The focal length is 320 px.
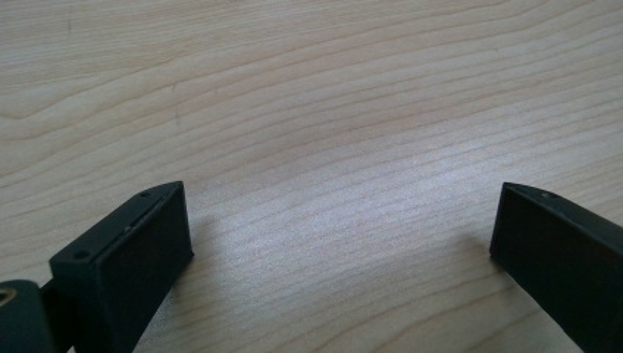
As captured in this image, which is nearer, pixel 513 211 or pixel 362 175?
pixel 513 211

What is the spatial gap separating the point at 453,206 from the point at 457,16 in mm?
94

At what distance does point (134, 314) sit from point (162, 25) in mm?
128

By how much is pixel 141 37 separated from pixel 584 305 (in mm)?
173

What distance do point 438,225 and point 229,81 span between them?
95mm

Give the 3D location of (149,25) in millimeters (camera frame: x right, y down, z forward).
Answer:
(-73, -68, 142)

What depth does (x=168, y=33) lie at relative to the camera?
140 millimetres

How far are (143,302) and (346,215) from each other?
0.201ft

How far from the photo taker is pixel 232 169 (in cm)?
11.1

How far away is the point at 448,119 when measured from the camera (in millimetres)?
120

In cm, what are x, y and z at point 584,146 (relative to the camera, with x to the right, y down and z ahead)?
(10.0, -1.1, 11.6)

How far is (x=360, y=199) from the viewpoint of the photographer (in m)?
0.106

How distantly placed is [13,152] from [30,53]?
0.164 feet

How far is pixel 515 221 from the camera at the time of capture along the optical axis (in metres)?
0.079

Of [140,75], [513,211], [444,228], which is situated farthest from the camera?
[140,75]

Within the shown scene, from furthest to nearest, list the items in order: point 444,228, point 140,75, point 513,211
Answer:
1. point 140,75
2. point 444,228
3. point 513,211

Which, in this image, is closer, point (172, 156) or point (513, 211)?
point (513, 211)

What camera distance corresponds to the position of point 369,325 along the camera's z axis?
0.090m

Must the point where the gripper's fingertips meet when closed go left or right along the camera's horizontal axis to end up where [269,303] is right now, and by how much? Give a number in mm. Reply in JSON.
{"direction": "left", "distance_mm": 22}

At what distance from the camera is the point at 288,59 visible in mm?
133

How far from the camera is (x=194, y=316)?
91 mm

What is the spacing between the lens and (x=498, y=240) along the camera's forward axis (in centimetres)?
8.6

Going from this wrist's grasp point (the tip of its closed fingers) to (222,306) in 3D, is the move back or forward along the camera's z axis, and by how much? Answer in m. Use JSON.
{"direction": "back", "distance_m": 0.021}

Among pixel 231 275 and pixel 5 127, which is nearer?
pixel 231 275

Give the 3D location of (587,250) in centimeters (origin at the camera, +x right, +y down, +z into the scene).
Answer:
(5.3, 1.4, 6.1)

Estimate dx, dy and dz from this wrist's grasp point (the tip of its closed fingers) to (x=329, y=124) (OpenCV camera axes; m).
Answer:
(-0.003, -0.027, 0.005)

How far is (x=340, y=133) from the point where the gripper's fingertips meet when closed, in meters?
0.024
